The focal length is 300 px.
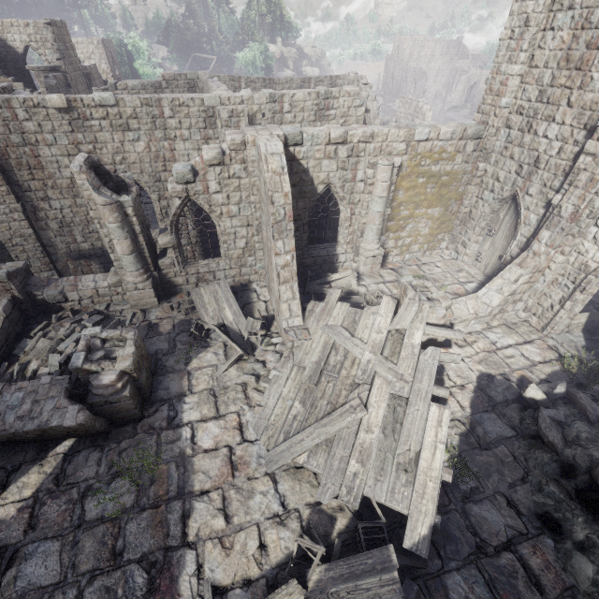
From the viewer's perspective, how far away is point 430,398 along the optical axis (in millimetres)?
8422

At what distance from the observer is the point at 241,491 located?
729cm

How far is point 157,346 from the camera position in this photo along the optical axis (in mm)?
10711

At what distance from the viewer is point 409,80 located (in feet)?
236

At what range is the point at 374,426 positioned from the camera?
300 inches

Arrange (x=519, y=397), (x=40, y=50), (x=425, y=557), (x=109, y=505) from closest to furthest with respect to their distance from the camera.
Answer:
1. (x=425, y=557)
2. (x=109, y=505)
3. (x=519, y=397)
4. (x=40, y=50)

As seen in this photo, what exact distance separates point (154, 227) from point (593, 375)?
21262 millimetres

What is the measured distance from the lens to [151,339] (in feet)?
36.0

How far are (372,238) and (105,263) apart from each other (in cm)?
1314

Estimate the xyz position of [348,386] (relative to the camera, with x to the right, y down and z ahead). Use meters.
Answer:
(1.39, 2.45, 8.49)

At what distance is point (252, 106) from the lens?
12867 mm

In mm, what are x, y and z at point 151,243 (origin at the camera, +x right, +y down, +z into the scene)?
(-5870, -2204, 11852)

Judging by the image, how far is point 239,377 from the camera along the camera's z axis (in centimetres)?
977

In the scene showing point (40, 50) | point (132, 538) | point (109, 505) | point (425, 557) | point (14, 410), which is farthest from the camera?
point (40, 50)

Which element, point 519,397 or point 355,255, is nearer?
point 519,397

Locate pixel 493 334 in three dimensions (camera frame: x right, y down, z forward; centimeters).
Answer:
(746, 135, 1151)

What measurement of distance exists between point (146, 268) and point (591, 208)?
599 inches

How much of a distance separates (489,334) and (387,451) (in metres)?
7.11

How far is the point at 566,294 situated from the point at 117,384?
581 inches

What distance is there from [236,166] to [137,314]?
22.8 ft

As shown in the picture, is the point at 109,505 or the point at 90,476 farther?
the point at 90,476

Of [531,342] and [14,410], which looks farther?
[531,342]

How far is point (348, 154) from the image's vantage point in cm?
1131
